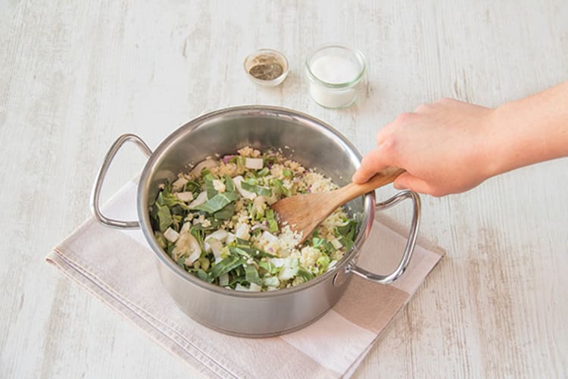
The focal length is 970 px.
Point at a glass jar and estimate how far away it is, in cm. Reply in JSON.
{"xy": [335, 75], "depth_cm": 101.9}
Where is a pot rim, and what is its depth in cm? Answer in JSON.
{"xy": [248, 111], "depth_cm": 91.8}
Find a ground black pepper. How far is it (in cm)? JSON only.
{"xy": [266, 68], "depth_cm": 104.5}
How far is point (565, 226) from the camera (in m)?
0.959
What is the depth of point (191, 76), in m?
1.059
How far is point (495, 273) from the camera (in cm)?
93.1
